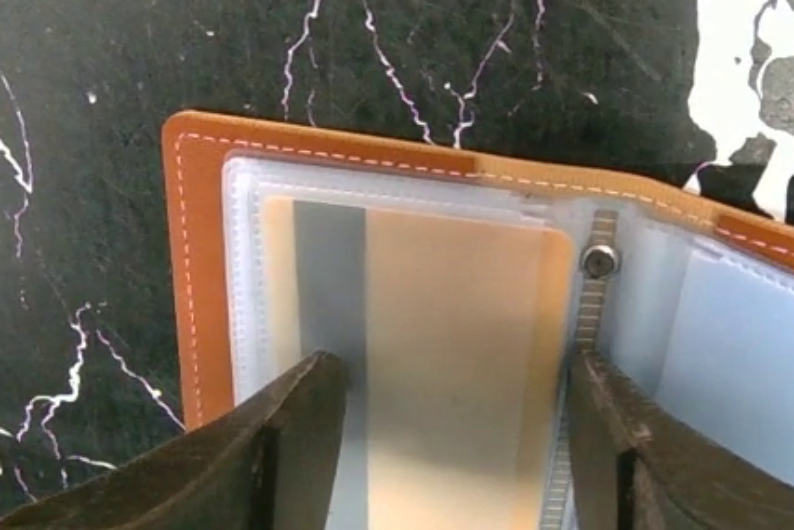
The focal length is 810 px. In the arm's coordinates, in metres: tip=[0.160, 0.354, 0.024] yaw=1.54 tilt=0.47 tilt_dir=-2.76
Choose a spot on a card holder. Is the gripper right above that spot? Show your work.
Card holder: at (389, 251)
Spot straight below the gripper: (453, 362)
Error right in the image: about -0.011 m
Error up in the image: about 0.023 m
Image right, in the arm's axes = (cos(yaw), sin(yaw)) = (cos(1.54), sin(1.54)) = (0.031, 1.000)
Image up, in the arm's axes = (-sin(yaw), cos(yaw)) = (-1.000, 0.031)
Move = error right * image right + error up * image up = -0.011 * (0.031, 1.000) + 0.023 * (-1.000, 0.031) = (-0.023, -0.010) m
Target = tip + move = (0.160, 0.354) + (-0.023, -0.010) = (0.137, 0.344) m
Length of the move = sqrt((-0.023)^2 + (-0.010)^2) = 0.025 m
Lined up (within 0.02 m)? 0.025 >= 0.02, so no
